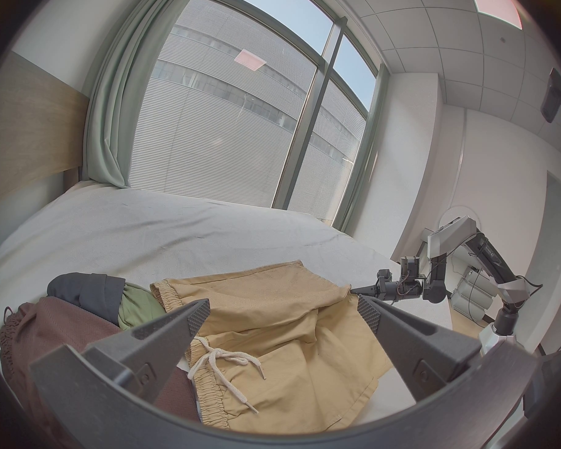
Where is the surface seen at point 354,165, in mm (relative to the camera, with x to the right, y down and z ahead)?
(969, -767, 1878)

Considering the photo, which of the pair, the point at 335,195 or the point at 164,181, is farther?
the point at 335,195

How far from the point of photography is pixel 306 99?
50.77 inches

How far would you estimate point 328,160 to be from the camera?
171.6cm

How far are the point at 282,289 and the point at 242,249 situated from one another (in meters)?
0.220

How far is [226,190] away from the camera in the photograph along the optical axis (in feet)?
4.030

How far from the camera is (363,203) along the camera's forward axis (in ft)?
6.492

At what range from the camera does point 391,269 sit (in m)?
0.822

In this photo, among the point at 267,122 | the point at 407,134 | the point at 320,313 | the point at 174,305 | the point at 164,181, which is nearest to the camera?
the point at 174,305

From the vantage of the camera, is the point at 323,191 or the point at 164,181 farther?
the point at 323,191

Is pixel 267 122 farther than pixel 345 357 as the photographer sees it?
Yes

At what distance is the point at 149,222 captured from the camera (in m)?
0.471

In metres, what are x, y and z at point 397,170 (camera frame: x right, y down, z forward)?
(1.461, -0.670, 1.642)

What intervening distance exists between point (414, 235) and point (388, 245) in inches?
25.30

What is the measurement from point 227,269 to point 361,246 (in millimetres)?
1055

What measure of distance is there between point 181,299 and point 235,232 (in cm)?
46.2

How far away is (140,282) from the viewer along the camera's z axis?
0.248 metres

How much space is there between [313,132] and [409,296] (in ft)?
5.132

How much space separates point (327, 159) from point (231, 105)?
1.170 metres

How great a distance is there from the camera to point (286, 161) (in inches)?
58.02

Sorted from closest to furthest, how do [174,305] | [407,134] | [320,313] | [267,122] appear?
[174,305] → [320,313] → [267,122] → [407,134]

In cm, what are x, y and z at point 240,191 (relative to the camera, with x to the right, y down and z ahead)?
(-34.4, -27.8, 130.7)

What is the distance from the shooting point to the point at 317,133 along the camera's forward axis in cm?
147.2
